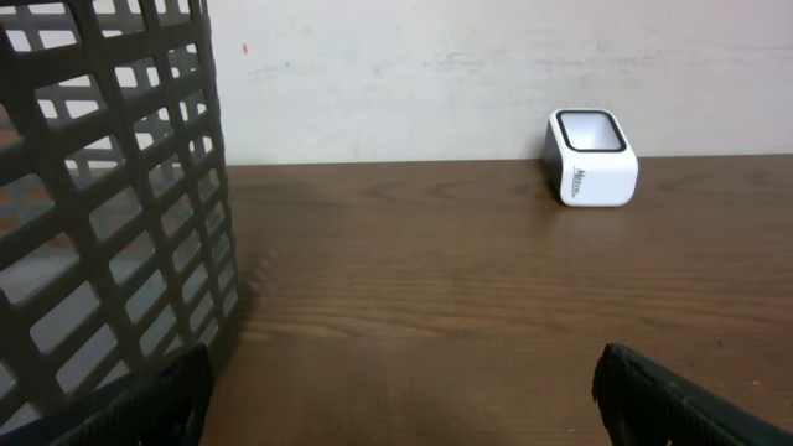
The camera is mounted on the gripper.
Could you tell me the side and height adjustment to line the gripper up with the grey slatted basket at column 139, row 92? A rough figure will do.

11cm left / 5cm up.

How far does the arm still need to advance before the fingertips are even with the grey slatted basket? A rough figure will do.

Around 11cm.

